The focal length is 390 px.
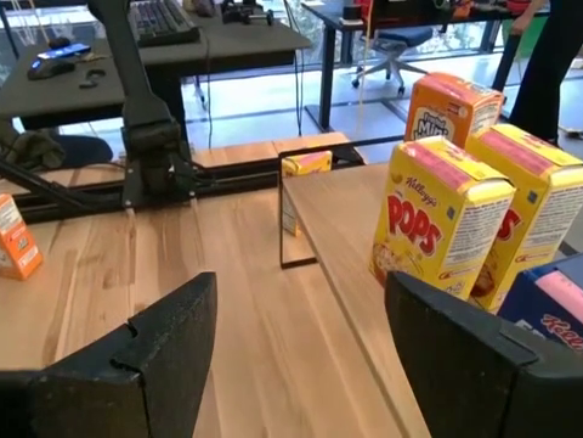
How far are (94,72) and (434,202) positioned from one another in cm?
107.4

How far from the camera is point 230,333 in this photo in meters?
0.474

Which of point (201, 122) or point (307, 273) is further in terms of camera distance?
point (201, 122)

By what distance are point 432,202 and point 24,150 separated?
1308mm

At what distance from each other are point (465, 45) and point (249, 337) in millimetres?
3997

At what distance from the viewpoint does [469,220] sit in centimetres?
24.4

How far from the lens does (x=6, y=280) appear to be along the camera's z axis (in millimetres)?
531

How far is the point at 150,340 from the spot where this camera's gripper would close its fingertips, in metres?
0.052

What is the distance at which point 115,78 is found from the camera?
3.305 ft

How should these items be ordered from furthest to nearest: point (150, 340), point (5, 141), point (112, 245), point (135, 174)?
point (5, 141) → point (135, 174) → point (112, 245) → point (150, 340)

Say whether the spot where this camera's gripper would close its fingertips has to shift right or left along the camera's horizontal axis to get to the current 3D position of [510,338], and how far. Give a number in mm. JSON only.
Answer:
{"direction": "right", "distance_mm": 33}

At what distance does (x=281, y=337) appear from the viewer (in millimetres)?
471

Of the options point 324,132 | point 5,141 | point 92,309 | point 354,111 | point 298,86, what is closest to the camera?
point 92,309

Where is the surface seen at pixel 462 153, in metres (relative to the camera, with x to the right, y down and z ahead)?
(0.111, -0.043, 0.264)

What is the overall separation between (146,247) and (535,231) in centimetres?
50.2

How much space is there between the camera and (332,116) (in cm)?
298.1

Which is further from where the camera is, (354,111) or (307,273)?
(354,111)

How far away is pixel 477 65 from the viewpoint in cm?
359.4

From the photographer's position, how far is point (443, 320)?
0.253ft

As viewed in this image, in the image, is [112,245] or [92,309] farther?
[112,245]

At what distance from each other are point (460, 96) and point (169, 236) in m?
0.450

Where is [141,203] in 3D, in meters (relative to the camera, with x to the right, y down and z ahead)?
(-0.256, -0.026, 0.657)

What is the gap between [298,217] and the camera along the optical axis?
0.425 m

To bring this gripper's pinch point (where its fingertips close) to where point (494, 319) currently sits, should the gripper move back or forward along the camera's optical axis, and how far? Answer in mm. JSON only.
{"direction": "back", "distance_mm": 33}

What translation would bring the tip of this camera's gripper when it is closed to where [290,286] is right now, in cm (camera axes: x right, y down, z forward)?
(-0.6, 7.3, 42.8)

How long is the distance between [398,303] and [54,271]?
1.917 feet

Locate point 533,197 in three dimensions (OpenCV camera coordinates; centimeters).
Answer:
(15.5, -1.4, 26.0)
